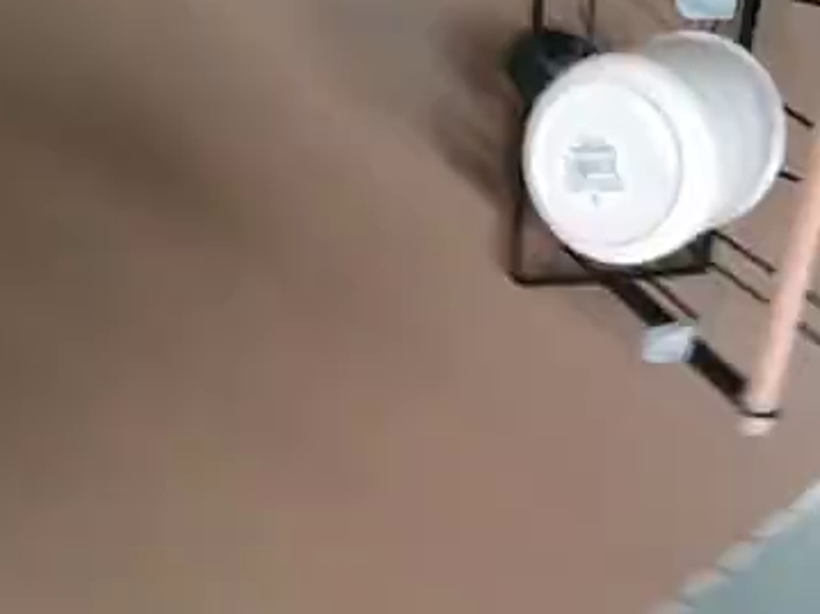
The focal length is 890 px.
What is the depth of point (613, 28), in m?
0.483
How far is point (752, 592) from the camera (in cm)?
212.5
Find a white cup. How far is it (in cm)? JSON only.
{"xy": [654, 144], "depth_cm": 35.6}
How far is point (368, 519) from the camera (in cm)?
60.8
